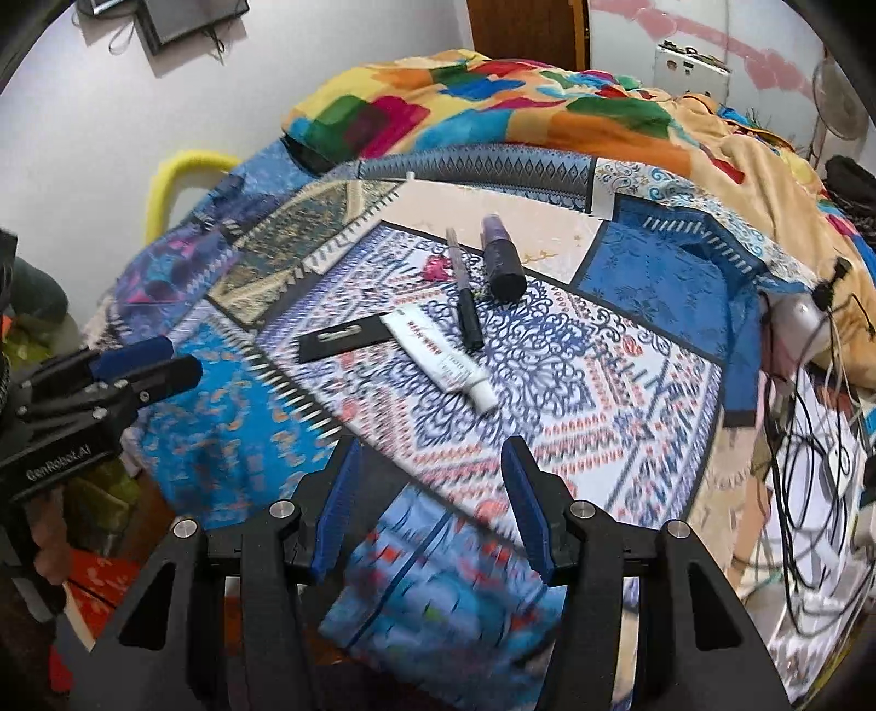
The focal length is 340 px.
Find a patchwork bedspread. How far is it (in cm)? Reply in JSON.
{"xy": [624, 354], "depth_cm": 18.8}
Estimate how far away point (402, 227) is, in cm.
29.2
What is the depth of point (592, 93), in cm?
46.6
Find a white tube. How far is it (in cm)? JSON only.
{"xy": [451, 368], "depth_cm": 19.9}
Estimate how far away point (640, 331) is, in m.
0.193
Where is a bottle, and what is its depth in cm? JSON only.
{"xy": [503, 267], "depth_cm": 20.9}
